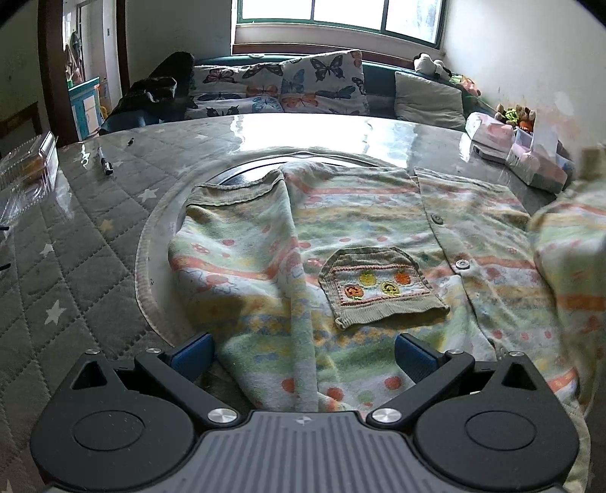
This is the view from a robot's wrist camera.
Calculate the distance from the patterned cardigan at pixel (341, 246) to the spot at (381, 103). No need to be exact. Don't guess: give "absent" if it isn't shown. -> 198 cm
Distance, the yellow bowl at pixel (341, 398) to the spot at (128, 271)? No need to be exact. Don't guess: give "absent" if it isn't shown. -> absent
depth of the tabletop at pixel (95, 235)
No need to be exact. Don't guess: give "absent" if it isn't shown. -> 22 cm
